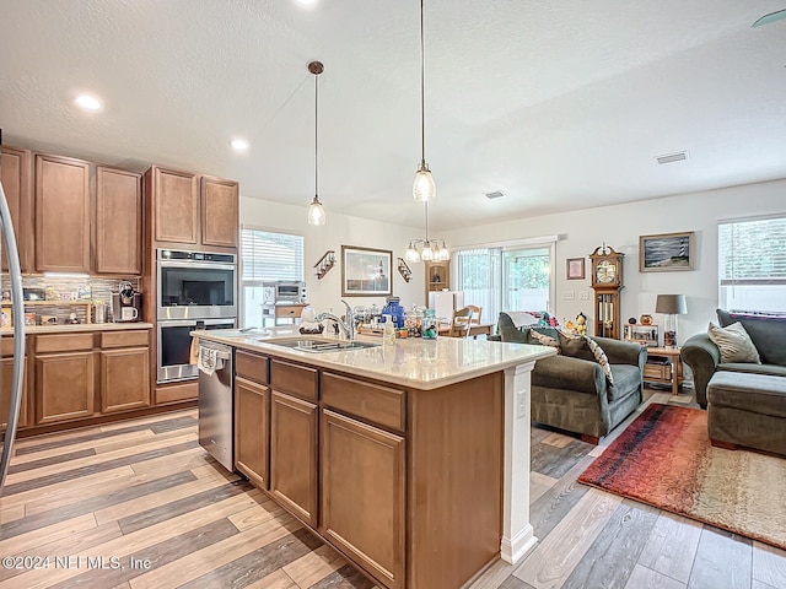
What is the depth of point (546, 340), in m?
3.449
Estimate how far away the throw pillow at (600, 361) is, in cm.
322.8
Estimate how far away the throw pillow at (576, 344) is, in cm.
339.1
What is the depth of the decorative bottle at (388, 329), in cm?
232.2
